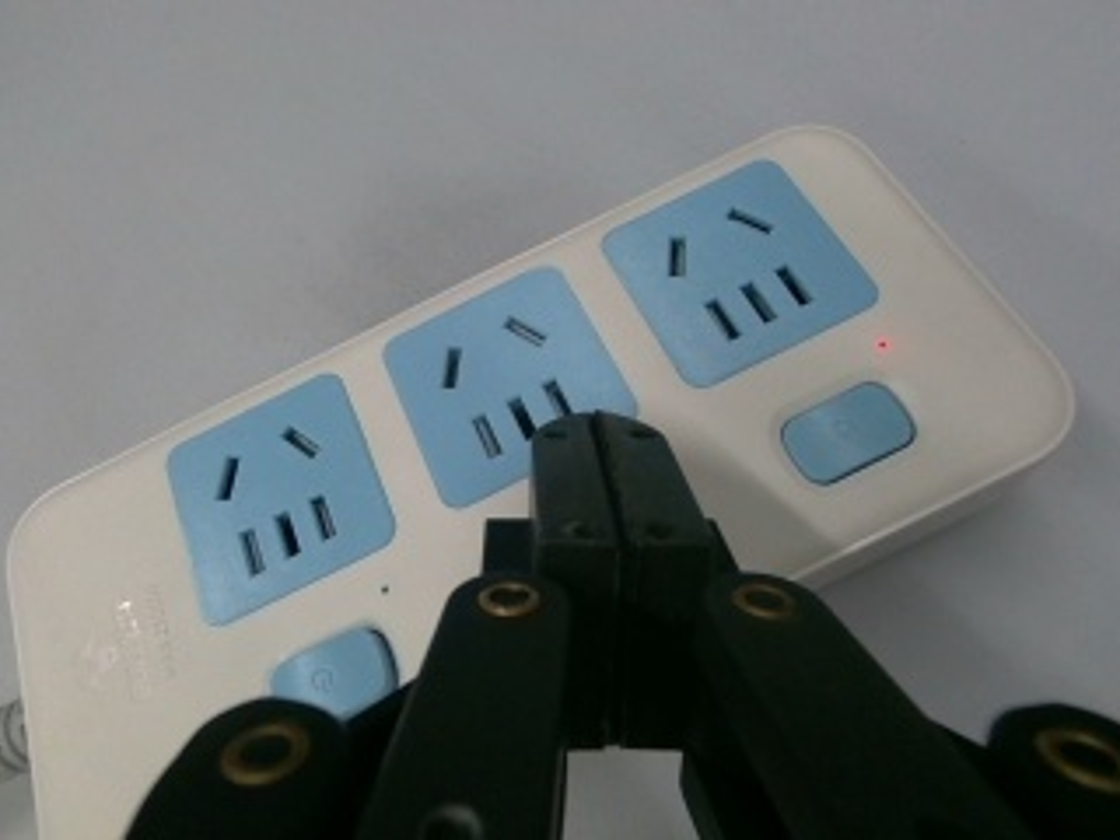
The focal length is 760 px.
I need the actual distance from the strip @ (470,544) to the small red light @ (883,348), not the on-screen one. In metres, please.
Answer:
0.070 m
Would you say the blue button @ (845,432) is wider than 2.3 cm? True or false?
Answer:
False
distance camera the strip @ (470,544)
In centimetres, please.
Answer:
11.5 cm
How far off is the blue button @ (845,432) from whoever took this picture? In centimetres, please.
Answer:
11.3 cm
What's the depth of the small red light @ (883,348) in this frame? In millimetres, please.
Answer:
116 mm
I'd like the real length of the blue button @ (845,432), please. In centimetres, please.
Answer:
1.8 cm
